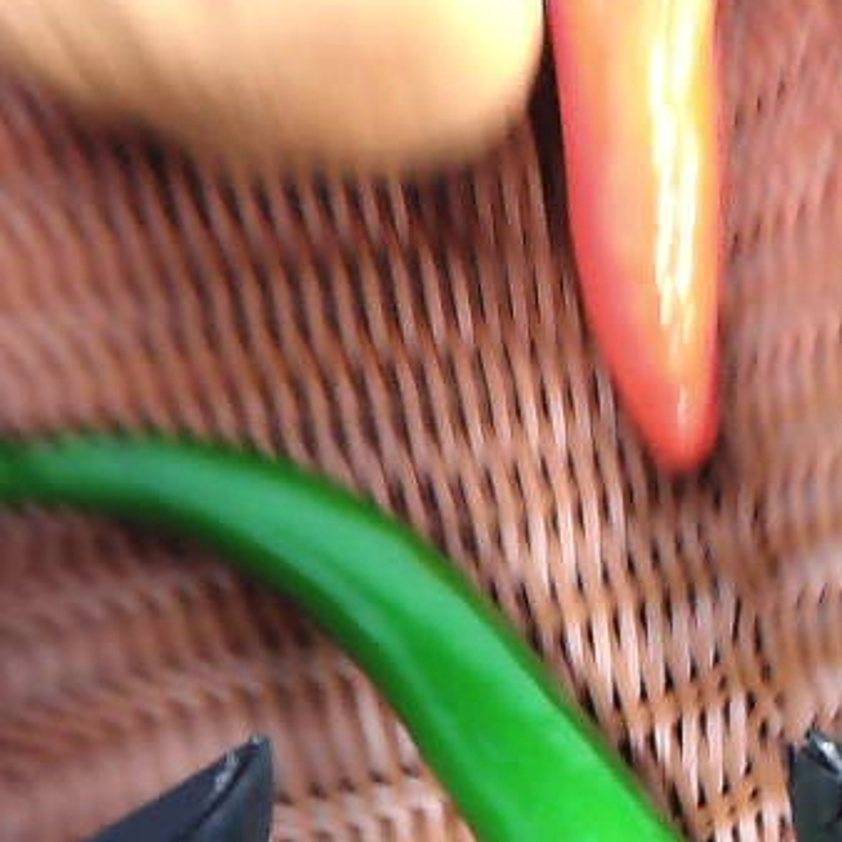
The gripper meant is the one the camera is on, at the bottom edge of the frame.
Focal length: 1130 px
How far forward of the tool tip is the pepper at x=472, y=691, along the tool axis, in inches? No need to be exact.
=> Around 2 in to go.
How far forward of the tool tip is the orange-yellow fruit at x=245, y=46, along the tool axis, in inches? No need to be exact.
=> Around 3 in to go.
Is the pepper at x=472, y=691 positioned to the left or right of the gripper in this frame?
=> Left, judging by the image.
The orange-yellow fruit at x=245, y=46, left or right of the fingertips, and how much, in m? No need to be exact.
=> It comes to 0.04 m left.
